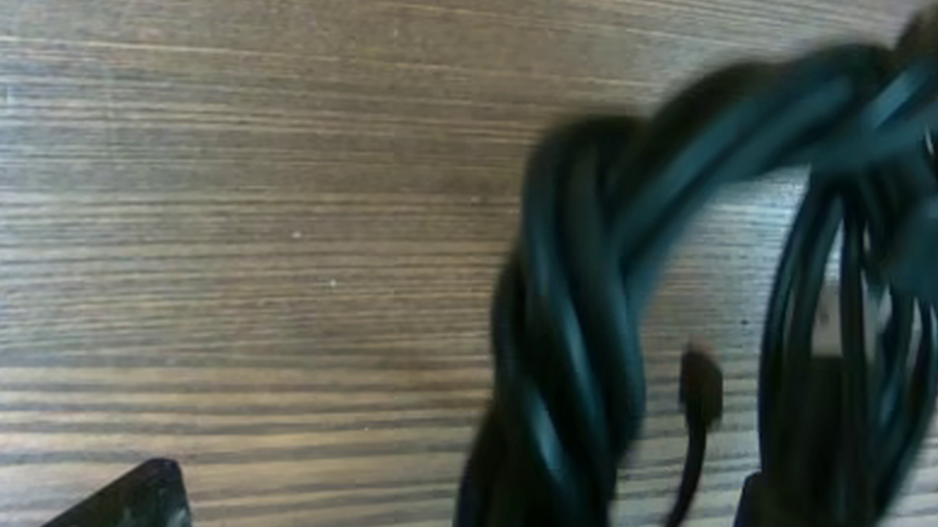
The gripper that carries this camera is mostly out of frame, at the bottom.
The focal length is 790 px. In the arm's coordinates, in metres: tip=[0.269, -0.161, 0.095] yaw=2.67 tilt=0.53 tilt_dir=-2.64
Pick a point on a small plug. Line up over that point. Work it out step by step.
Small plug: pixel (702, 385)
Where the gripper would land: (332, 352)
Gap right in the image ~ 0.111 m
Gap up in the image ~ -0.015 m
Image right, in the arm's axes = (cos(yaw), sin(yaw)) = (cos(2.67), sin(2.67)) = (-0.891, 0.454)
Image up, in the arm's axes = (-sin(yaw), cos(yaw)) = (-0.454, -0.891)
Move = gap right * image right + gap up * image up = 0.111 * (-0.891, 0.454) + (-0.015) * (-0.454, -0.891) = (-0.092, 0.064) m
New position = tip + move = (0.269, -0.161) + (-0.092, 0.064) = (0.177, -0.097) m
Length of the move = sqrt((-0.092)**2 + 0.064**2) = 0.112 m
Lined up to begin with (within 0.02 m)? 0.112 >= 0.02, so no
